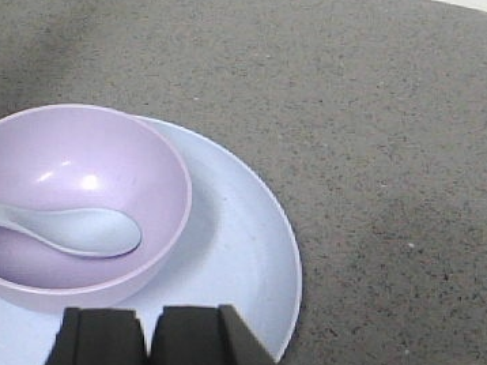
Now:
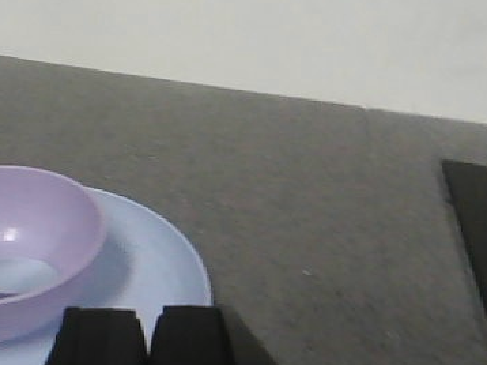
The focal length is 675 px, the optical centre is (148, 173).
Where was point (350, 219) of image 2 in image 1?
[466, 173]
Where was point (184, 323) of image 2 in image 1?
on the gripper
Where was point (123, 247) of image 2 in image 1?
[208, 197]
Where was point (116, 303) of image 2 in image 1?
[196, 266]
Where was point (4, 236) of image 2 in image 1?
[83, 182]
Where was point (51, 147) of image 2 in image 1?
[136, 55]
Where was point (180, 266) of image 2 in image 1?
[269, 231]
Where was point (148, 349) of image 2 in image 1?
on the gripper
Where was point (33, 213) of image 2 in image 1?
[115, 156]
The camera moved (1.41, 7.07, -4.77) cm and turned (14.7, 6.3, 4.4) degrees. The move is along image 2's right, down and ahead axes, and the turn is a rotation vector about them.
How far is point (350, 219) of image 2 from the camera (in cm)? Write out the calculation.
Match in image 1: (466, 173)
Lens distortion: small
With the camera's turn undone = (466, 173) rotated by (-14.7, -6.3, -4.4) degrees = (392, 324)
Disparity in y = 324 - 219 = 105 px
Pixels from centre = 324 - 173 = 151 px
Depth = (focal length * move down - pixels from centre * move ahead) / disparity = (675 * 7.07 - 151 * (-4.77)) / 105 = (4772.25 - (-720.27)) / 105 = 5492.52 / 105 = 52.3 cm
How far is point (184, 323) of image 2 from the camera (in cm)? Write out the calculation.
Match in image 1: it moves with the camera, so can't triangulate
Depth: about 11.4 cm
